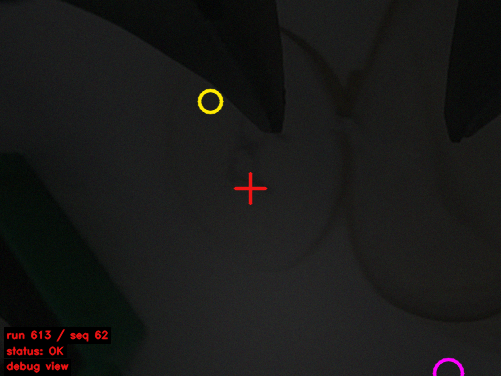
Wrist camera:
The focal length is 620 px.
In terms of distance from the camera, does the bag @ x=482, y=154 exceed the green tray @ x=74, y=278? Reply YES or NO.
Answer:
NO
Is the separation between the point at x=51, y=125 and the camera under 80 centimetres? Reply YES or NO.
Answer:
YES
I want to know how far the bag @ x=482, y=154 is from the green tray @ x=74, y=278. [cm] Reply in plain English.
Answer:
The actual distance between the bag @ x=482, y=154 and the green tray @ x=74, y=278 is close to 34.5 centimetres.
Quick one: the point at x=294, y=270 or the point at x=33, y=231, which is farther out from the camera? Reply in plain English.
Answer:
Of the pair the point at x=33, y=231 and the point at x=294, y=270, the one farther out is the point at x=33, y=231.
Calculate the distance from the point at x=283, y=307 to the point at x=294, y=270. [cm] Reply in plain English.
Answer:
The direct distance between the point at x=283, y=307 and the point at x=294, y=270 works out to 2.9 centimetres.
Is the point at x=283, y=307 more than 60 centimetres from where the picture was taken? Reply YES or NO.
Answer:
NO
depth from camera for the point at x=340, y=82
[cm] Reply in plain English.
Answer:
The camera sees the point at x=340, y=82 at a depth of 35.2 centimetres.
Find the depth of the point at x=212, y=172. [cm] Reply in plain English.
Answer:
The point at x=212, y=172 sits 43.5 centimetres from the camera.
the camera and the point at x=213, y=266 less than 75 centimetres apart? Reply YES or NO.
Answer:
YES
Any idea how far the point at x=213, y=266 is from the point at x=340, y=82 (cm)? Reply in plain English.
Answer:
From the point at x=213, y=266 to the point at x=340, y=82 it is 17.1 centimetres.
